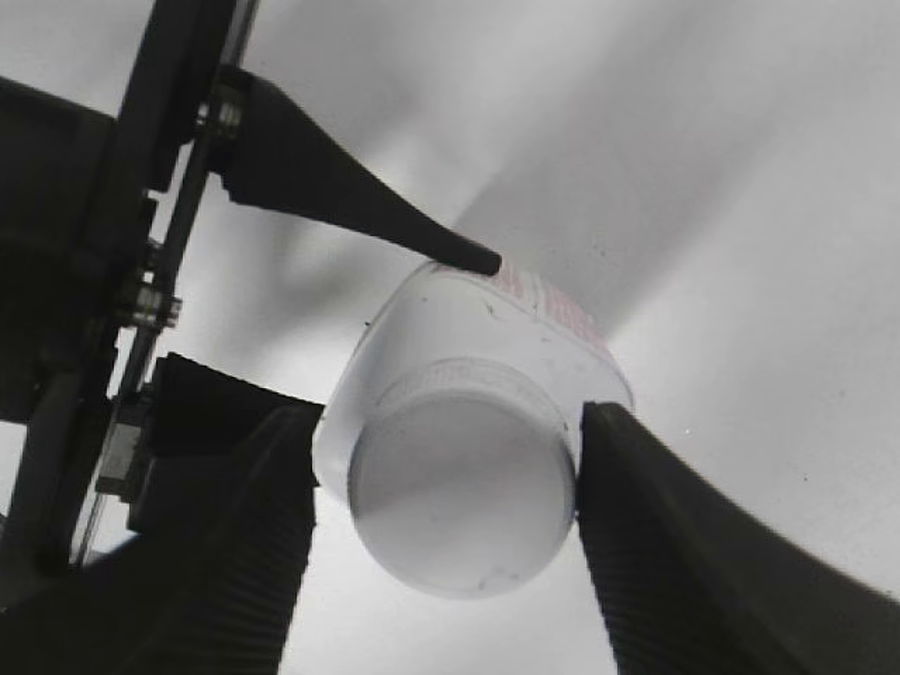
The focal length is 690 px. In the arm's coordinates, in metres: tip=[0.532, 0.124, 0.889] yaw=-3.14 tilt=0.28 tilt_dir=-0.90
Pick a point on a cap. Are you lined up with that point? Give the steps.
Cap: pixel (461, 497)
Spot straight below the gripper: (446, 457)
Offset right in the picture ~ 0.004 m
Offset up in the picture ~ -0.003 m
Picture right, in the arm's axes = (cos(yaw), sin(yaw)) = (cos(-3.14), sin(-3.14)) = (-1.000, -0.002)
Picture up, in the arm's axes = (-sin(yaw), cos(yaw)) = (0.002, -1.000)
Move = offset right * picture right + offset up * picture up = 0.004 * (-1.000, -0.002) + (-0.003) * (0.002, -1.000) = (-0.004, 0.003) m
Target = tip + move = (0.532, 0.124) + (-0.004, 0.003) = (0.528, 0.127) m
Distance to move = sqrt((-0.004)**2 + 0.003**2) = 0.005 m
Lined up (within 0.02 m)? 0.005 < 0.02, so yes
